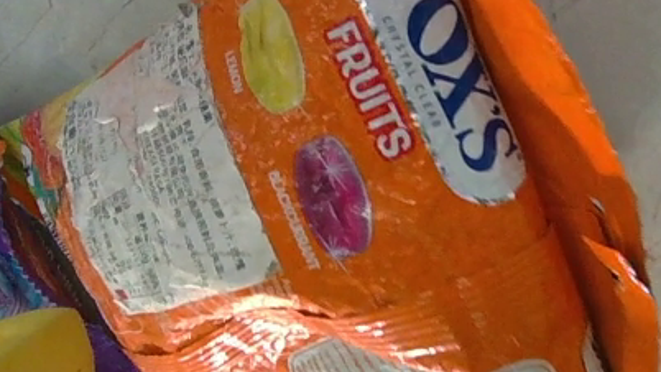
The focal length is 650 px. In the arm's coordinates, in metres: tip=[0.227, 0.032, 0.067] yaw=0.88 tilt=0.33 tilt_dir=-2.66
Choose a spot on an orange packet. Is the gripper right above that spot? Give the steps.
Orange packet: at (375, 195)
Spot straight below the gripper: (420, 319)
Gap right in the picture ≈ -0.007 m
Gap up in the picture ≈ 0.019 m
Picture right, in the arm's axes = (cos(yaw), sin(yaw)) = (cos(0.88), sin(0.88)) = (0.637, 0.771)
Picture up, in the arm's axes = (-sin(yaw), cos(yaw)) = (-0.771, 0.637)
Move = gap right · picture right + gap up · picture up = -0.007 · (0.637, 0.771) + 0.019 · (-0.771, 0.637) = (-0.019, 0.007) m
Target = tip + move = (0.227, 0.032) + (-0.019, 0.007) = (0.208, 0.039) m
Distance to move = √((-0.019)² + 0.007²) = 0.02025 m
Lined up (within 0.02 m)? 0.02025 ≥ 0.02, so no
